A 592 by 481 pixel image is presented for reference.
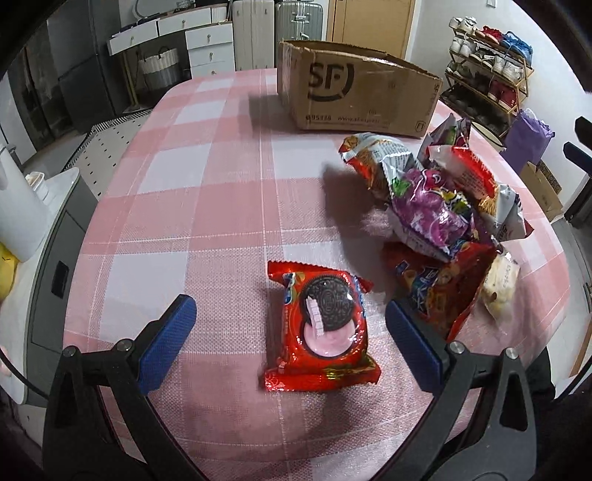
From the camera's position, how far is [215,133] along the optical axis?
263 mm

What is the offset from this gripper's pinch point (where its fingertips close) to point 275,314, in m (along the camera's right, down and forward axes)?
(-0.009, 0.015, 0.006)

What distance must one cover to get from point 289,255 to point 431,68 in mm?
3091

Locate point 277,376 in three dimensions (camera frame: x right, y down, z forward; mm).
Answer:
(-7, 78, 108)

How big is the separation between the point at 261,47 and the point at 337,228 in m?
1.913

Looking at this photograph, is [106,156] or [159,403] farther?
[106,156]

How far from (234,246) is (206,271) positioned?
2.9 cm

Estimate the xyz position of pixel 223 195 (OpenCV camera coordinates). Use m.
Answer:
(-0.061, -0.035, 0.201)

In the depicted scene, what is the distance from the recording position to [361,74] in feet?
0.694

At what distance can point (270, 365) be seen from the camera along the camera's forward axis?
116mm

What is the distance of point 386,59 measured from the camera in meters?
0.303

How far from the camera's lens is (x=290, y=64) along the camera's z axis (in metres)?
0.228

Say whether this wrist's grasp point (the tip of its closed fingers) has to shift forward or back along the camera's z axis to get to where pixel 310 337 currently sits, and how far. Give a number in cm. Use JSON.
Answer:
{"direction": "back", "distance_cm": 2.2}

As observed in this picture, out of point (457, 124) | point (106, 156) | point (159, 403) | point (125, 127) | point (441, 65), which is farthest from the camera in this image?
point (441, 65)

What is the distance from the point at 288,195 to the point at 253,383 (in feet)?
0.504

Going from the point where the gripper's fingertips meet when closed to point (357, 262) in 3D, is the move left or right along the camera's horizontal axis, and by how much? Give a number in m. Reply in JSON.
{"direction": "right", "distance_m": 0.050}

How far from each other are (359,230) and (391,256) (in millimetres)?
36

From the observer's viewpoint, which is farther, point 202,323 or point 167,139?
point 167,139

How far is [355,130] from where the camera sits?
0.281m

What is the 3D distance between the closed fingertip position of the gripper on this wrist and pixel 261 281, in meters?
0.029

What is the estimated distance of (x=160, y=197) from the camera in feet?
0.635

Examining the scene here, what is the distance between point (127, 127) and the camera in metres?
1.327

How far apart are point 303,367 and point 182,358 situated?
73 millimetres

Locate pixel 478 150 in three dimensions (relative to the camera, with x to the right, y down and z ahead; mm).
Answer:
(344, -152, 291)

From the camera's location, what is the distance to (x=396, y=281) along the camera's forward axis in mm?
155

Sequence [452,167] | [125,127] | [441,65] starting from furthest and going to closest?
[441,65], [125,127], [452,167]

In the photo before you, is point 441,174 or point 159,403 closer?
point 159,403
